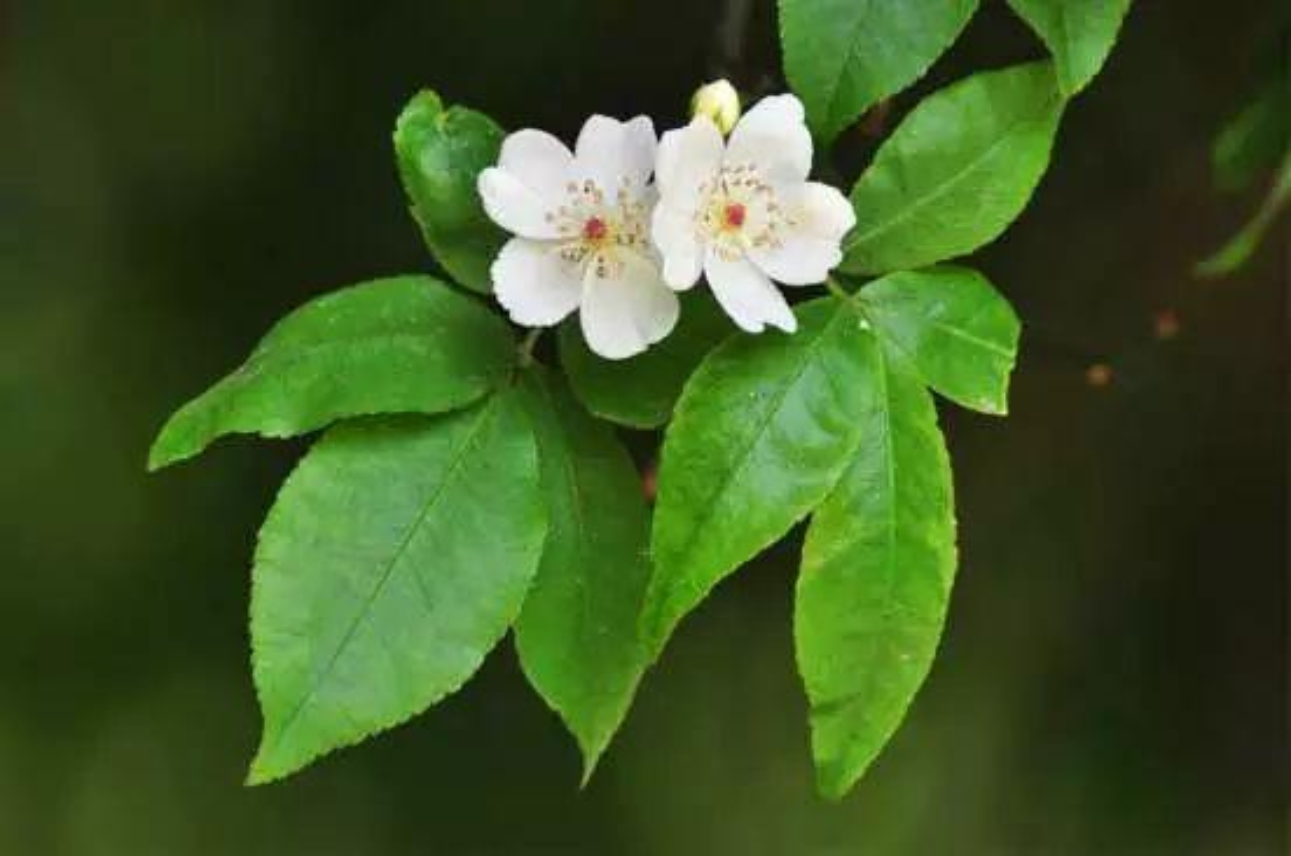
[request] what's the real distance point (321,211) to the white flower petal located at (627,309)
Report lengths in cm.
[reply] It comes to 11.5 centimeters.
[request] Depth of the pair of white blossoms located at (663,223) from the viewer (cm)?
[reply] I'd estimate 33.1 centimeters.
[request] depth of the leaf midrib located at (389,567)
Report lengths in cm.
[reply] The camera is 34.2 centimeters from the leaf midrib located at (389,567).
[request] Distance from the flower center located at (599,225) to the broad green leaf located at (873,578) (cm)?
[reply] Roughly 6.1 centimeters in a straight line.
[request] If I'm looking through this camera, how far away is point (473,274) (cm)?
[reply] About 35.5 centimeters.
[request] Distance of the pair of white blossoms located at (663,223) relative to the leaf midrib located at (389,567) (cm)?
[reply] I'd say 6.0 centimeters.
[request] Is distance camera to the white flower located at (581,235) smaller than 23 centimeters?
[reply] Nope
[request] Give me the depth of the broad green leaf located at (873,578). Report lengths in cm.
[reply] It's 34.5 centimeters away.
